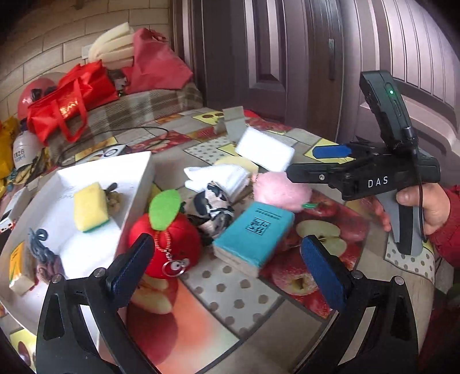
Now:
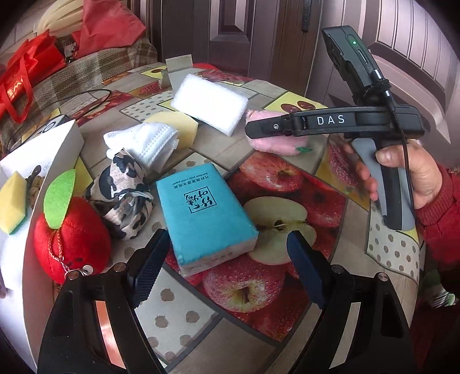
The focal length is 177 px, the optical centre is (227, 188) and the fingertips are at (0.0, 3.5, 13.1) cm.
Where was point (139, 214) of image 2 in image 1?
[225, 227]
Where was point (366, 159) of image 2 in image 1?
[386, 199]
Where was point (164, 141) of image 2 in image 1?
[240, 178]
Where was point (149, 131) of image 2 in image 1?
[231, 170]
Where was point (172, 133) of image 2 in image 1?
[246, 173]
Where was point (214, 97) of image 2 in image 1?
[270, 148]
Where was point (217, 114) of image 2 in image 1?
[273, 161]
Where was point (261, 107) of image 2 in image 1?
[302, 154]
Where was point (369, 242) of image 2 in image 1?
[386, 252]
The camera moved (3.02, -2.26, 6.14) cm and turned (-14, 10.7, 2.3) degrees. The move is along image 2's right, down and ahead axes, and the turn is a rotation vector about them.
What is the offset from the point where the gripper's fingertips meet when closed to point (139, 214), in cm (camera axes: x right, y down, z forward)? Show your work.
In image 1: (225, 227)
Lens distortion: too large to triangulate
Depth ≈ 11.6 cm
Right of the camera ≈ -6.4 cm
Down from the camera ≈ 1.9 cm
From the fingertips = (right, down, depth) - fingertips = (-6.4, 1.9, 11.6) - (0.0, 3.5, 13.1) = (-6.4, -1.6, -1.5) cm
Between the fingers? no
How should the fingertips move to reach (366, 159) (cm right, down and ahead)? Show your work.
In image 1: (386, 199)
Lens distortion: too large to triangulate
Depth ≈ 12.8 cm
Right of the camera ≈ 13.2 cm
Down from the camera ≈ -2.7 cm
From the fingertips = (right, down, depth) - fingertips = (13.2, -2.7, 12.8) - (0.0, 3.5, 13.1) = (13.2, -6.2, -0.3) cm
Between the fingers? no
